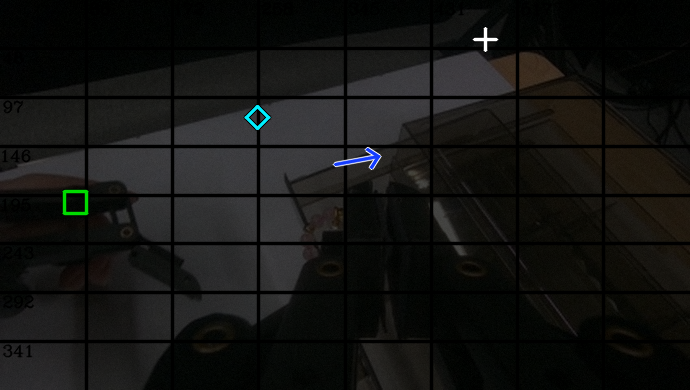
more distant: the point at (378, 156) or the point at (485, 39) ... the point at (485, 39)
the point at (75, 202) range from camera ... 16 centimeters
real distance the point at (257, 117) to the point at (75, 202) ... 20 centimeters
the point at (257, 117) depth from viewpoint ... 34 centimeters
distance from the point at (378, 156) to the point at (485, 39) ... 146 centimeters
